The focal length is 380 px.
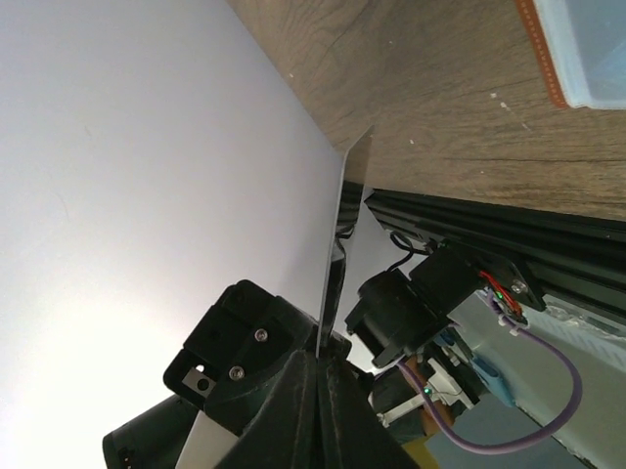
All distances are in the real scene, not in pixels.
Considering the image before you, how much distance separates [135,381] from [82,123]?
458 mm

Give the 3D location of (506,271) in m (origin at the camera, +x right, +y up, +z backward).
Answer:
(0.184, -0.035, -0.357)

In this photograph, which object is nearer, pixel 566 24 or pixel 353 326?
pixel 566 24

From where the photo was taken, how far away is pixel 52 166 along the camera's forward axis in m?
0.611

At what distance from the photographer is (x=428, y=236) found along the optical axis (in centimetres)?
48.9

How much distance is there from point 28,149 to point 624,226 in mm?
749

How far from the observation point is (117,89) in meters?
0.611

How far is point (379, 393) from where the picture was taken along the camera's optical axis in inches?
65.29

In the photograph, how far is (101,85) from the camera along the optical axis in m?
0.606

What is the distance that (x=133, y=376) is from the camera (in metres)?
0.689

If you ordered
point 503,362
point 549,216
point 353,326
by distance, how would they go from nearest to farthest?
point 549,216 < point 353,326 < point 503,362

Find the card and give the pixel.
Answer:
(337, 244)

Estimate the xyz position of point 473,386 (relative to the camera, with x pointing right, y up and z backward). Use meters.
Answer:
(0.565, -0.528, -1.313)

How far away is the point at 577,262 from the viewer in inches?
10.49

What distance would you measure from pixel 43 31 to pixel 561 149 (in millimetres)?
713

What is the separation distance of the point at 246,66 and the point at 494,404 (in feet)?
4.814

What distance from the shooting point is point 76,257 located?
0.640 meters

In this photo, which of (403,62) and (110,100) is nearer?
(403,62)
